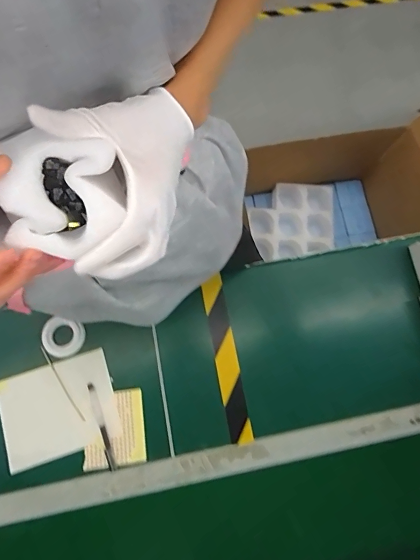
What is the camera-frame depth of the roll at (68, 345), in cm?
67.6
